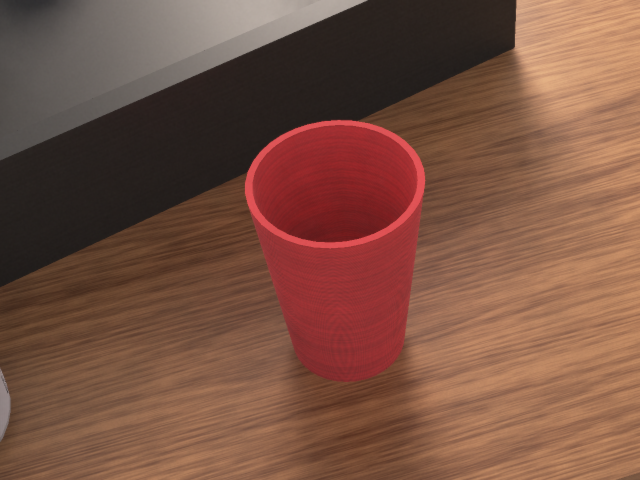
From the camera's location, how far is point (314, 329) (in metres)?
0.599

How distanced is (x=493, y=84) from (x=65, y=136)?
0.241m

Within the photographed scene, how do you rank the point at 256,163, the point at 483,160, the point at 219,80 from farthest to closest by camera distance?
the point at 483,160
the point at 219,80
the point at 256,163

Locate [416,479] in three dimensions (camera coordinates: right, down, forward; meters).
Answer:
(0.041, 0.101, 0.592)

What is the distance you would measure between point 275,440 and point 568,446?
125mm

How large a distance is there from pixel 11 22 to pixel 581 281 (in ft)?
1.219

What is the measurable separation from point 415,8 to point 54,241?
0.707 ft

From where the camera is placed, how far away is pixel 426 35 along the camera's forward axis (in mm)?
732

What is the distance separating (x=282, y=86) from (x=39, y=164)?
0.129 meters

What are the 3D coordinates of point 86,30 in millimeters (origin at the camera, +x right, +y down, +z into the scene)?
(-134, -120, 809)

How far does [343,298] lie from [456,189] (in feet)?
0.495

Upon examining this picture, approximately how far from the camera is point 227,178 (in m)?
0.720

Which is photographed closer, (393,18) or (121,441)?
(121,441)

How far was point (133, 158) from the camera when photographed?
0.676m

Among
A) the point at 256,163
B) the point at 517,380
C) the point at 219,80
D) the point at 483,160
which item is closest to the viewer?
the point at 256,163

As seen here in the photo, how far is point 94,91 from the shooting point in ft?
2.533

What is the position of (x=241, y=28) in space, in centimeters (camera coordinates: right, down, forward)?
(-4.5, -12.0, 80.0)

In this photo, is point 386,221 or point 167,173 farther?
point 167,173

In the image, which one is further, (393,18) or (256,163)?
(393,18)

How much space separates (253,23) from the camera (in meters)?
0.802

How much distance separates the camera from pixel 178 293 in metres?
0.672

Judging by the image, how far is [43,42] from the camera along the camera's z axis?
804mm

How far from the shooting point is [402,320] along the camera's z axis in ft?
2.020
